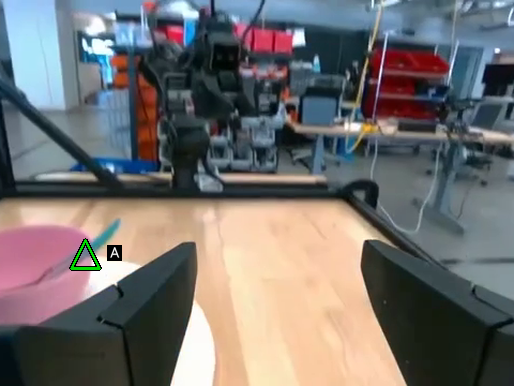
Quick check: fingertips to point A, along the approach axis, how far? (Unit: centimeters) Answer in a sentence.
Point A is 22.8 cm ahead.
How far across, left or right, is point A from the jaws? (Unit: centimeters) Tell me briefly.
Around 18.2 cm to the left.
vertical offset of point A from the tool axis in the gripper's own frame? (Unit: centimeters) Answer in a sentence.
Moving 13.5 cm down aligns it.
